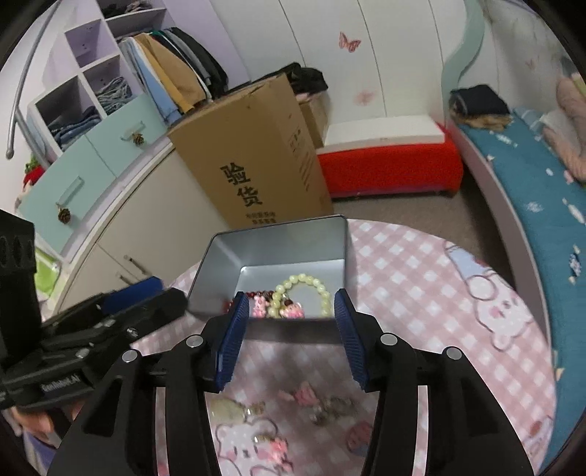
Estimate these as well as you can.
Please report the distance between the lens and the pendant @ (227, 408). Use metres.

0.175 meters or so.

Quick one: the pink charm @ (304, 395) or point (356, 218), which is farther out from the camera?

Point (356, 218), I'd say.

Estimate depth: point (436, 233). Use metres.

It's about 0.982 meters away.

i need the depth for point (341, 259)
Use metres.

Roughly 0.243 meters.

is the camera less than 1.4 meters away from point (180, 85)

yes

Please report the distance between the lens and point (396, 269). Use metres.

Maybe 0.212 meters.

